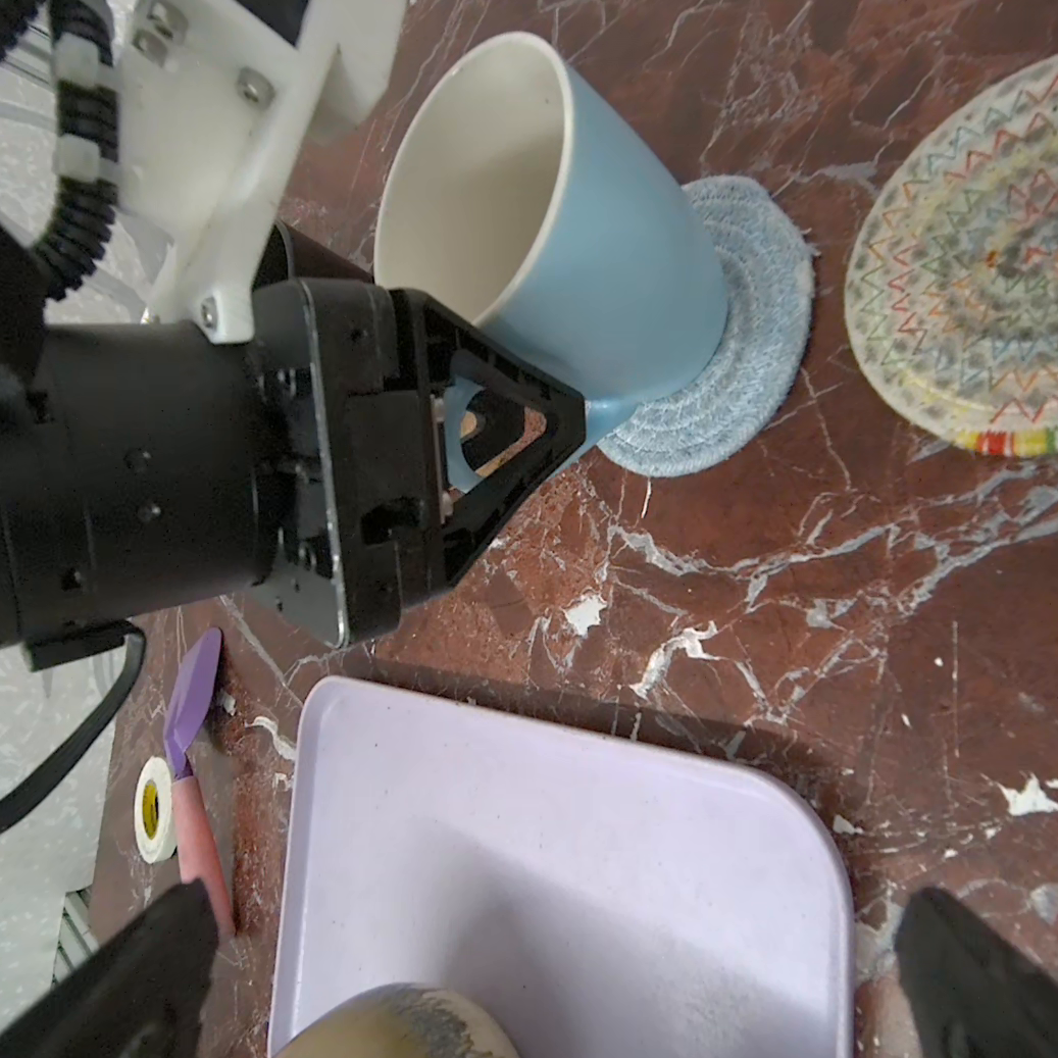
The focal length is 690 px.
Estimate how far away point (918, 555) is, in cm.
20.6
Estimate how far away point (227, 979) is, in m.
0.451
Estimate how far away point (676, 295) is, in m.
0.215
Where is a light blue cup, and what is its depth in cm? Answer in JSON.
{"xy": [588, 222], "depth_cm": 17.7}
